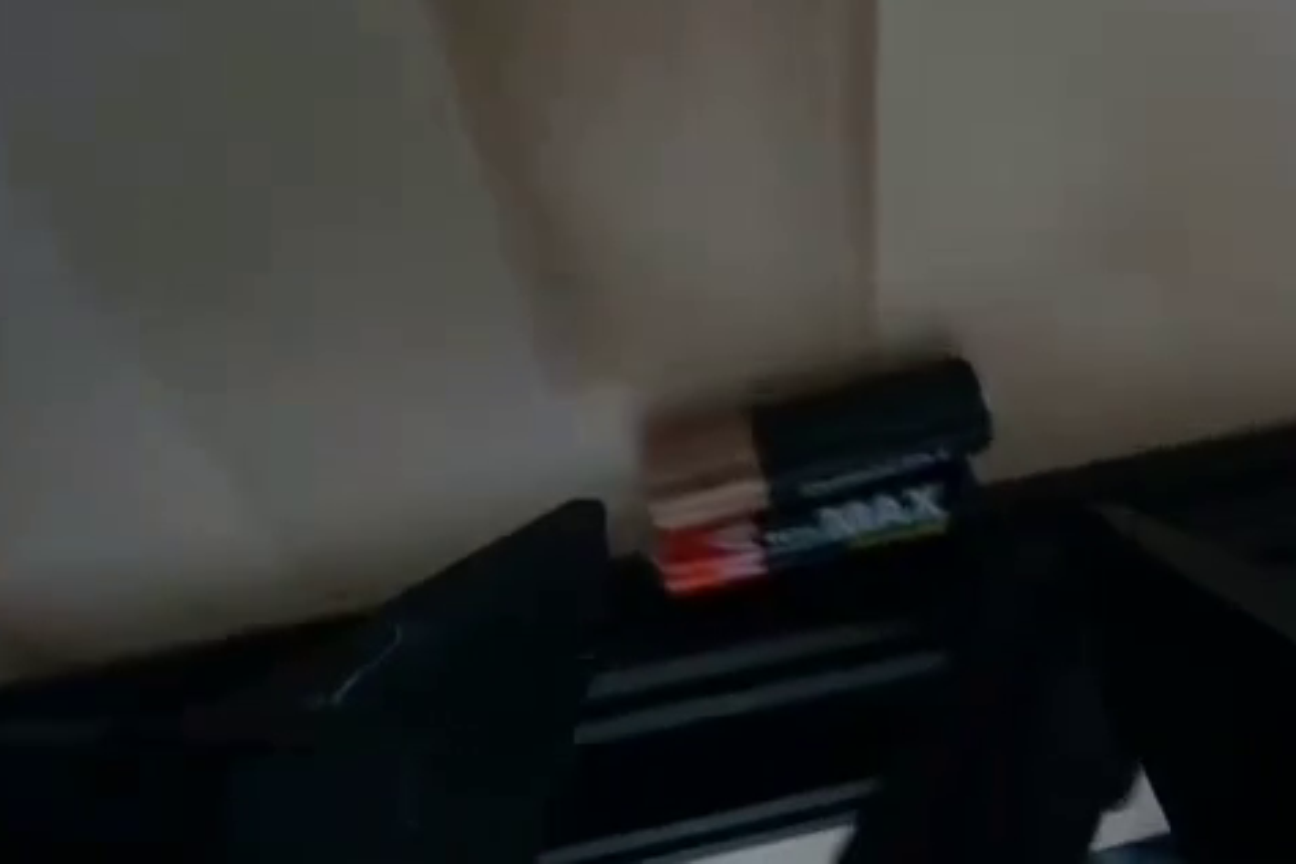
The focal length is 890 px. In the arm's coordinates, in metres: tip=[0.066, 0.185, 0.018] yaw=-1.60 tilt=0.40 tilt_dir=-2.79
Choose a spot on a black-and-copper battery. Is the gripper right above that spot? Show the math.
Black-and-copper battery: at (818, 474)
Going straight down, the gripper lands at: (812, 416)
Gap right in the picture ≈ 0.000 m
Gap up in the picture ≈ -0.007 m
Picture right, in the arm's axes = (cos(yaw), sin(yaw)) = (cos(-1.60), sin(-1.60)) = (-0.029, -1.000)
Picture up, in the arm's axes = (-sin(yaw), cos(yaw)) = (1.000, -0.029)
Move = gap right * picture right + gap up * picture up = 0.000 * (-0.029, -1.000) + (-0.007) * (1.000, -0.029) = (-0.007, 0.000) m
New position = tip + move = (0.066, 0.185) + (-0.007, 0.000) = (0.059, 0.185) m
Length of the move = sqrt((-0.007)^2 + 0.000^2) = 0.007 m
Lined up (within 0.02 m)? 0.007 < 0.02, so yes
